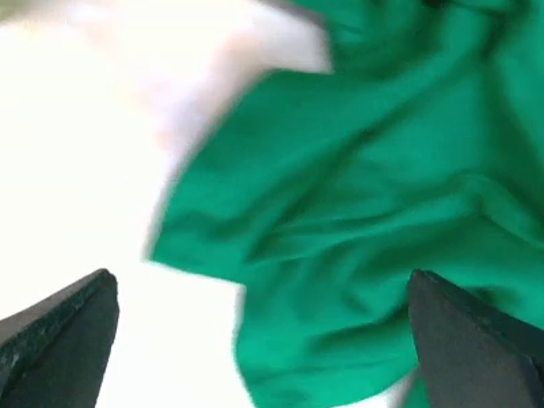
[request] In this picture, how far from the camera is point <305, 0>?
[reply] The camera is 17.7cm from point <305, 0>.
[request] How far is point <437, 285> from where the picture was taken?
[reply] Point <437, 285> sits about 12.8cm away.
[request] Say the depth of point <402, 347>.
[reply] Close to 20.0cm.
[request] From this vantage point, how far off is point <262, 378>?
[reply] I'd estimate 22.9cm.
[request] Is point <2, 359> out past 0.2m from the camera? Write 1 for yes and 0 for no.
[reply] 0
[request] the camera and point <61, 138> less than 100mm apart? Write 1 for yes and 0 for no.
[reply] 0
